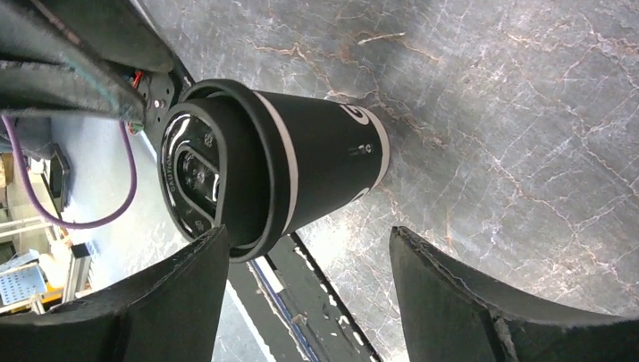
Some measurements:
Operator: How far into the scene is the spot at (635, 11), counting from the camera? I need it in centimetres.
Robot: 15.9 cm
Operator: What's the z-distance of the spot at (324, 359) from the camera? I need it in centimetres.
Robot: 32.1 cm
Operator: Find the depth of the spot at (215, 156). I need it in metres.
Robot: 0.168 m
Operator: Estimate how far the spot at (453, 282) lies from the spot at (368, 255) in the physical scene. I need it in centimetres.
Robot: 18.6 cm
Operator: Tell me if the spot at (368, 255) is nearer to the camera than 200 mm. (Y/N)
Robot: N
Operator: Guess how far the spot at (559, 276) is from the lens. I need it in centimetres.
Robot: 19.2 cm
